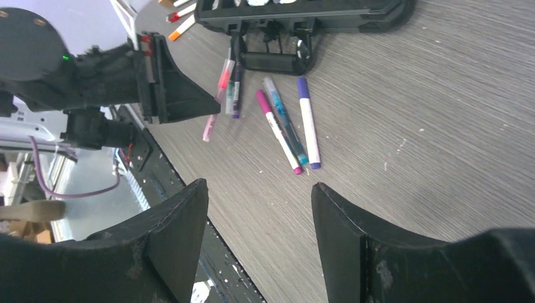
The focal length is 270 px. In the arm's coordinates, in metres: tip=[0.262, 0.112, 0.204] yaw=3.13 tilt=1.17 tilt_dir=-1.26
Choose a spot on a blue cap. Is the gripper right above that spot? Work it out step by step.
Blue cap: pixel (301, 80)
Going straight down, the gripper lands at: (365, 196)
Offset right in the image ≈ -0.068 m
Offset up in the image ≈ 0.152 m
Image right, in the arm's axes = (cos(yaw), sin(yaw)) = (cos(3.13), sin(3.13)) = (-1.000, 0.012)
Image up, in the arm's axes = (-sin(yaw), cos(yaw)) = (-0.012, -1.000)
Move = offset right × image right + offset up × image up = -0.068 × (-1.000, 0.012) + 0.152 × (-0.012, -1.000) = (0.066, -0.153) m
Target = tip + move = (0.262, 0.112) + (0.066, -0.153) = (0.328, -0.041) m
Length of the move = √(0.066² + (-0.153)²) = 0.167 m
Lined up (within 0.02 m)? 0.167 ≥ 0.02, so no
